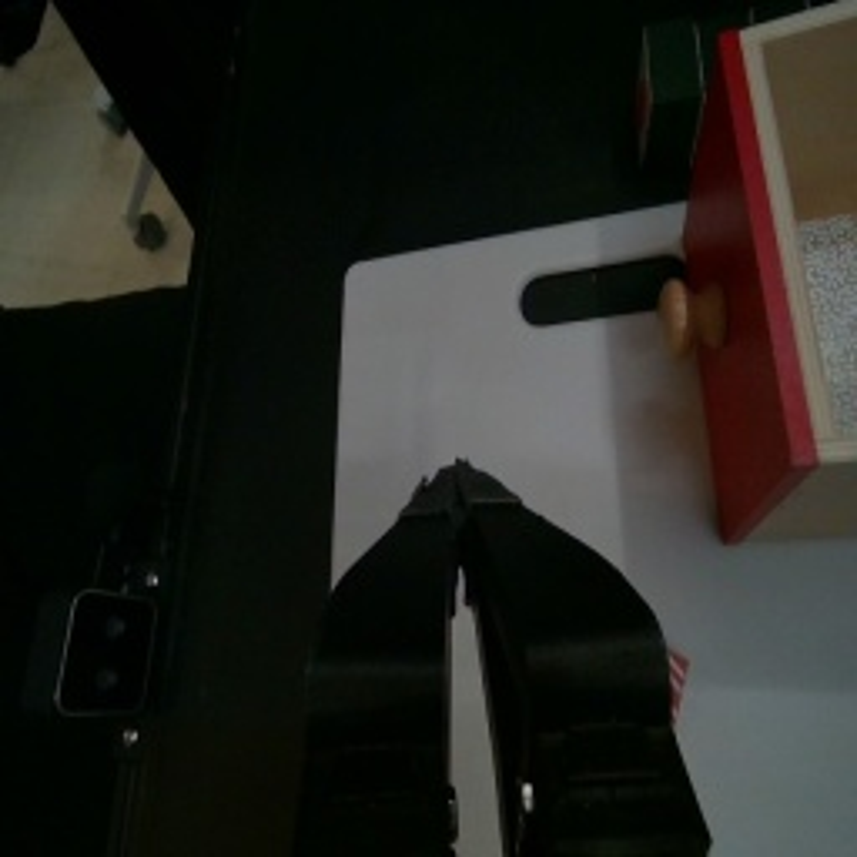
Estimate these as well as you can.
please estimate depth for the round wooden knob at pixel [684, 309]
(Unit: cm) about 19.4 cm
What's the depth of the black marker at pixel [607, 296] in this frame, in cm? about 26.6 cm
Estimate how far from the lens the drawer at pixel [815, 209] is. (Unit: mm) about 239 mm
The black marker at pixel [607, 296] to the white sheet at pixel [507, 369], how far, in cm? about 5.8 cm
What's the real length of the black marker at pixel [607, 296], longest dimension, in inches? about 2.9 in
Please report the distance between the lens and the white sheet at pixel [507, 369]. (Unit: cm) about 26.8 cm
